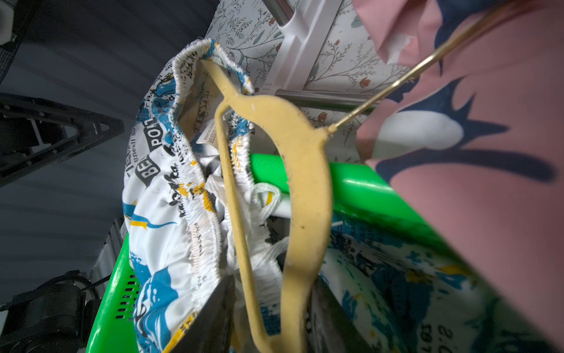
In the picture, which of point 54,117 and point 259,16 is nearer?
point 54,117

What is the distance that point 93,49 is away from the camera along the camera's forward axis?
0.458 metres

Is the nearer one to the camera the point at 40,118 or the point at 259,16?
the point at 40,118

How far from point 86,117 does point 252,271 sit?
0.169 metres

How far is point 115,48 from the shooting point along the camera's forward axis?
1.583 ft

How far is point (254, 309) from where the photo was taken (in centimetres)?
9.3

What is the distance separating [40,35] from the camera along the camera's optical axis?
40.3cm

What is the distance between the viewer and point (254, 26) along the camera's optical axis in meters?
0.388

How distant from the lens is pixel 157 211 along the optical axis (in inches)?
6.17

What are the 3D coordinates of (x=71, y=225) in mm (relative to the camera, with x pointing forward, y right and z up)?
(517, -529, -127)

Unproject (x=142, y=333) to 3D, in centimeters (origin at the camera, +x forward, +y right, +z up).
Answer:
(13.4, -8.9, -10.1)

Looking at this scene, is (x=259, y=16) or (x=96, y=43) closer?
(x=259, y=16)

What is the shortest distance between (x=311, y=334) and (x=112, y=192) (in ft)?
2.195

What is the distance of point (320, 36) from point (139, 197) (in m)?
0.261

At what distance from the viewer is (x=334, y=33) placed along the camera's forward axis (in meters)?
0.250

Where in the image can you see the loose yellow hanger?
(305, 171)

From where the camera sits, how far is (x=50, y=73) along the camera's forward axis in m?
0.424

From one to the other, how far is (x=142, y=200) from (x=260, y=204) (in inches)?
4.21
